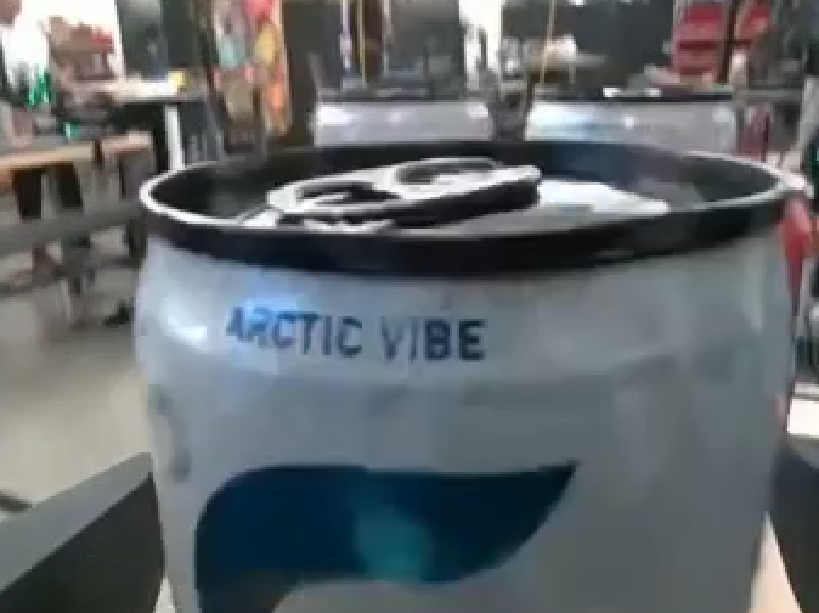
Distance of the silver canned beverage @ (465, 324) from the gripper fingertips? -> My estimate: 2.0 inches.
